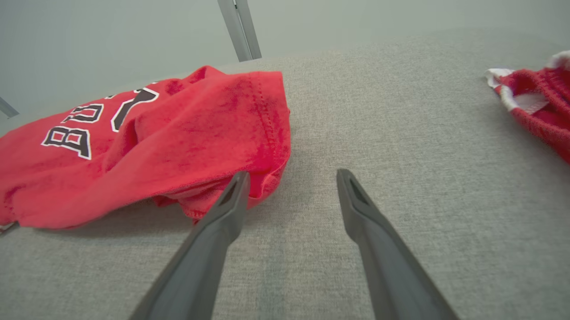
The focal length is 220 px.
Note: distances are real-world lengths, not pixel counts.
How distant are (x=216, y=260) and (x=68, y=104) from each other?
49.3cm

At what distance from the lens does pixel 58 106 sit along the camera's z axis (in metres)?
0.39

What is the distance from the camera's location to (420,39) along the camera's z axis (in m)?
0.29

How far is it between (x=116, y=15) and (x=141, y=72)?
0.16 m

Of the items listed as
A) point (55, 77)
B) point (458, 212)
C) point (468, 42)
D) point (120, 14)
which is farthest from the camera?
point (55, 77)

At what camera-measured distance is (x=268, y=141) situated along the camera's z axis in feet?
0.40

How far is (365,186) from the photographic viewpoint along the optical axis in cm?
14.5

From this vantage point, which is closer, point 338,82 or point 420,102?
point 420,102

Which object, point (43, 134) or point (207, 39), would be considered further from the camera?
point (207, 39)

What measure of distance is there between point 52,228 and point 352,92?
27.0 cm

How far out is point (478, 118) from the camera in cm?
16.7

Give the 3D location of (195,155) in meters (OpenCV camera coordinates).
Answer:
(-0.048, -0.002, 0.117)

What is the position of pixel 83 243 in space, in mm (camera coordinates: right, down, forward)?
(-149, 62, 157)

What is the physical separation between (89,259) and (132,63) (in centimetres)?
73.7

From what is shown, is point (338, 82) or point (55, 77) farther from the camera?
point (55, 77)

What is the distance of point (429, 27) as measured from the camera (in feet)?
1.86

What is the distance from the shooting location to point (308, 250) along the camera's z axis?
0.13 meters

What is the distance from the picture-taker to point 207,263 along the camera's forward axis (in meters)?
0.07

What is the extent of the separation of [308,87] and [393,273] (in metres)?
0.21

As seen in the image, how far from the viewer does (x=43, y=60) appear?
675 millimetres

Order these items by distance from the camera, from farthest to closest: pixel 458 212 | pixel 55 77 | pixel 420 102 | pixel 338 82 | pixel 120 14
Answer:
pixel 55 77 > pixel 120 14 > pixel 338 82 > pixel 420 102 > pixel 458 212

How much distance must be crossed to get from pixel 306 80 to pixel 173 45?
22.62 inches

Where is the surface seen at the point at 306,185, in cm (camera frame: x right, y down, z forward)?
(1.5, 1.8, 15.3)
